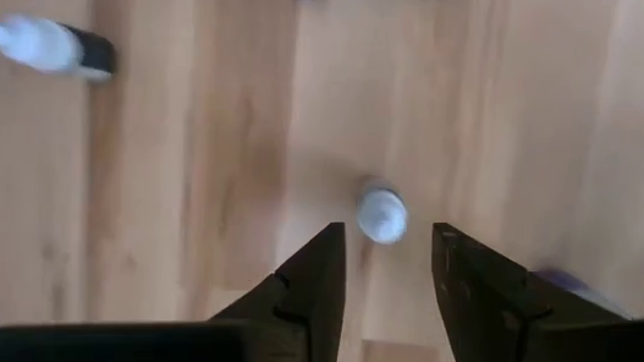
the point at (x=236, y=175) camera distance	18 cm.
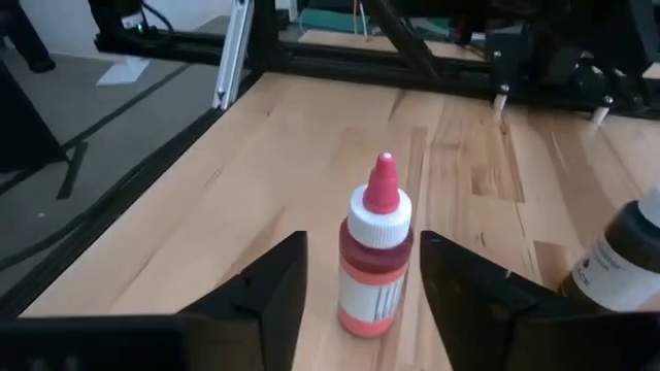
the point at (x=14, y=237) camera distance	130 cm.
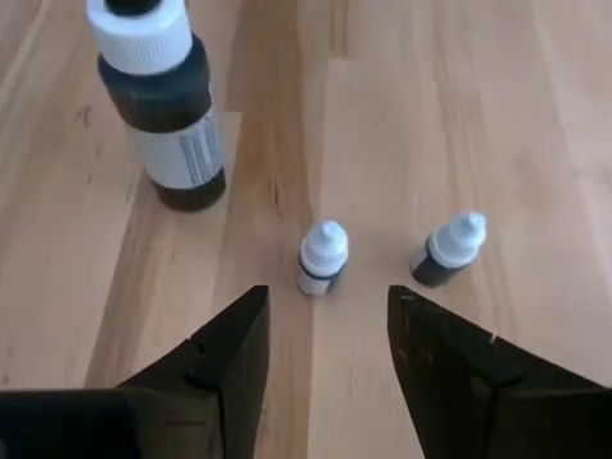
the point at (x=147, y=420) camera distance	4 cm.
